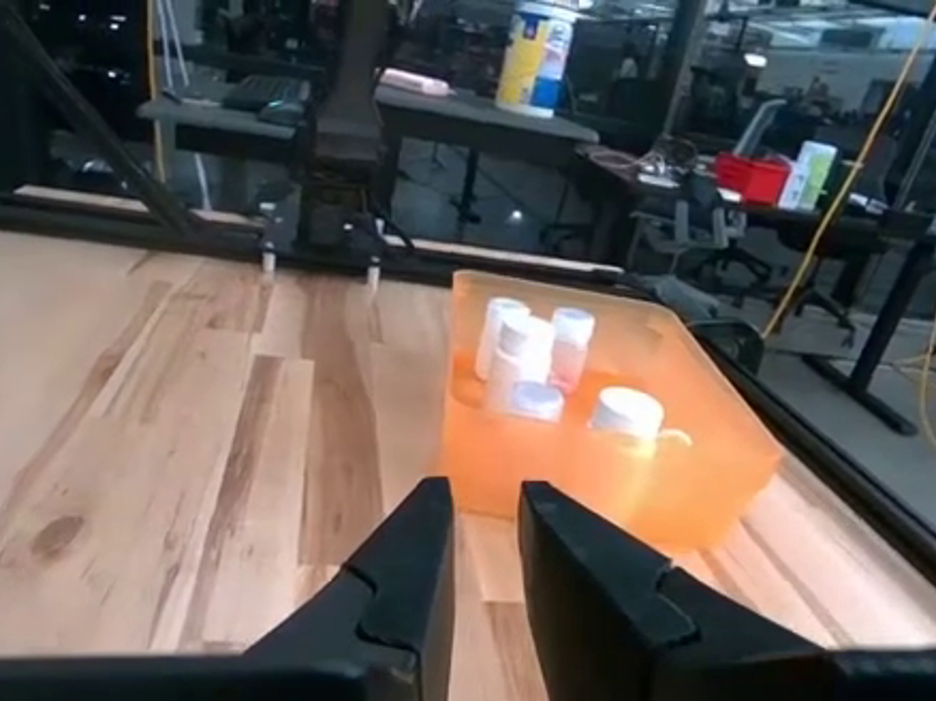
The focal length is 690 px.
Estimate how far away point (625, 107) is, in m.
3.309
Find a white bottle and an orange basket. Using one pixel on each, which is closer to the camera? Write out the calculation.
White bottle: at (575, 321), depth ~ 53.9 cm
Orange basket: at (676, 490), depth ~ 37.4 cm
Comparison: 37.4 < 53.9
Closer: orange basket
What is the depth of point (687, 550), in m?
0.394
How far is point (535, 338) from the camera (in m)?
0.474
